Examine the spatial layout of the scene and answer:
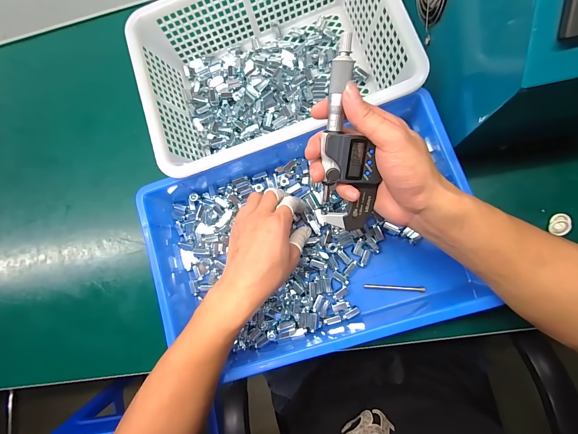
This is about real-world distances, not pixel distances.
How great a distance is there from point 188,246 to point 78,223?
20.0 centimetres

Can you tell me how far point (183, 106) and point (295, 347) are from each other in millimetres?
357

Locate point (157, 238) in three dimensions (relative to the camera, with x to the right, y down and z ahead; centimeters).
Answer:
(-16.7, 2.7, 35.1)

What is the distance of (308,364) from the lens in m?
0.513

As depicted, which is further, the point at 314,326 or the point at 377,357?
the point at 377,357

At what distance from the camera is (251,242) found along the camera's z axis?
285 millimetres

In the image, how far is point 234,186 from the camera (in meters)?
0.370

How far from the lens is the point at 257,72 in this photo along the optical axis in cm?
39.5

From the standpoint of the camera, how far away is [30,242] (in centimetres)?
43.3

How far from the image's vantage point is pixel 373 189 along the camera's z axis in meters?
0.261

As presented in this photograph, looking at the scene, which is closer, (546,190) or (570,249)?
(570,249)

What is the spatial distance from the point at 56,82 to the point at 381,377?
0.681m

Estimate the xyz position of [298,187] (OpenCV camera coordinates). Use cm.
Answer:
(1.2, -3.9, 36.9)

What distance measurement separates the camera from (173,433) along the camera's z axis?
0.797 ft

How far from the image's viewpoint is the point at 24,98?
451 millimetres

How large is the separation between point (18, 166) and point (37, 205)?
0.076 meters

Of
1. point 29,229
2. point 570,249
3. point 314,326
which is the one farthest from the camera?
point 29,229

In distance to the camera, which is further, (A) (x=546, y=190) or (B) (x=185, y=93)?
(B) (x=185, y=93)

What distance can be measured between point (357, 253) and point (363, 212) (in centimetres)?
8.9

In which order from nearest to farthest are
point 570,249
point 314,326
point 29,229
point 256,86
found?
point 570,249
point 314,326
point 256,86
point 29,229

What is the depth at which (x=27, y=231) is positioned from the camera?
438 mm

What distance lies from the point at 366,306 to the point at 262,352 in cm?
13.9

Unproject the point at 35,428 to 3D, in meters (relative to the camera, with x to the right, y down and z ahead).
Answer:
(-1.093, 0.912, 1.189)
